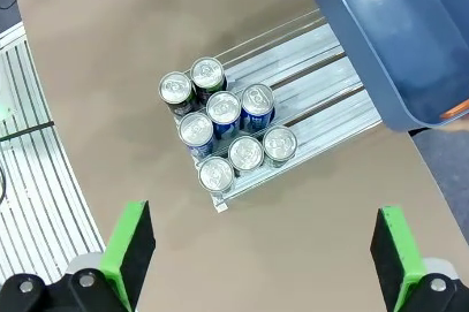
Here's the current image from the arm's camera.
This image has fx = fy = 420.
1 inch wide hole, the Pepsi can seen at [222, 108] pass or not
Yes or no?
no

